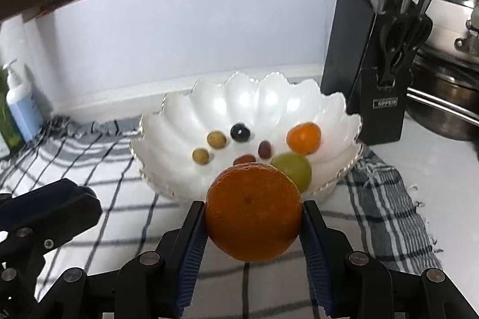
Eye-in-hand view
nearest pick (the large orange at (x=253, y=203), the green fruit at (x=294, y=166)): large orange
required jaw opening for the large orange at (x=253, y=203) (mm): 41
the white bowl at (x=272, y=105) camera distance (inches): 17
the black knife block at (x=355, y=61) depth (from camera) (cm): 33
